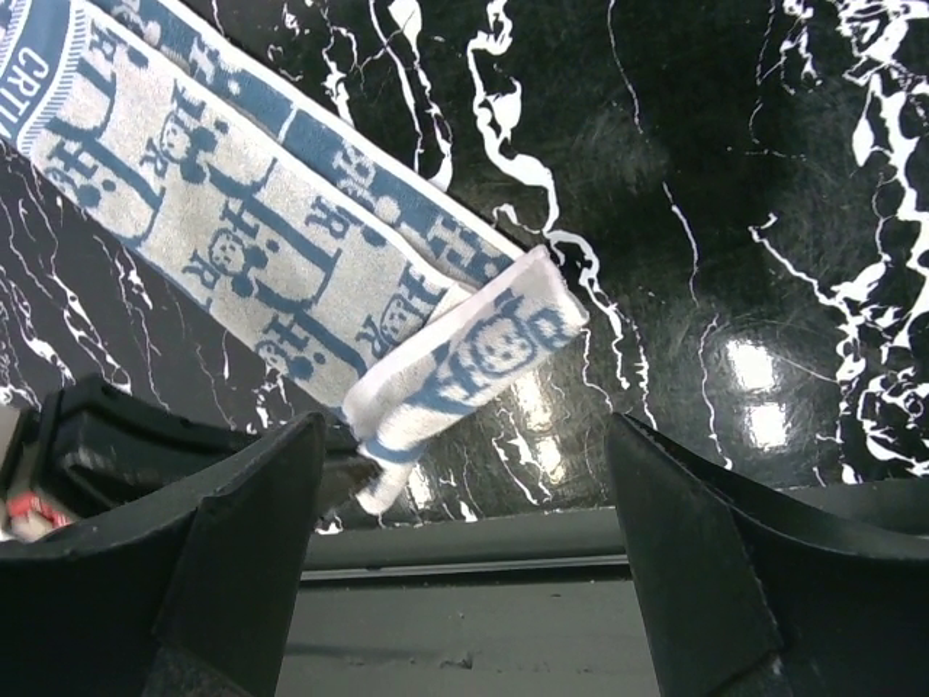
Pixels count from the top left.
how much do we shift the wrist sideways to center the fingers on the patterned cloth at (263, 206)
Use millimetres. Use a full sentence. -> The lateral offset of the patterned cloth at (263, 206) from the gripper fingertips is 108 millimetres to the left.
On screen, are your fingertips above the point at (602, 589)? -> Yes.
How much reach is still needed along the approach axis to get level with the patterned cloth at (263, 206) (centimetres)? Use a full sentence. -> The fingertips would draw even with the patterned cloth at (263, 206) after a forward move of 17.4 centimetres.
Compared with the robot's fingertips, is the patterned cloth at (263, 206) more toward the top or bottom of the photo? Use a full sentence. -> The patterned cloth at (263, 206) is closer to the top edge than the robot's fingertips.
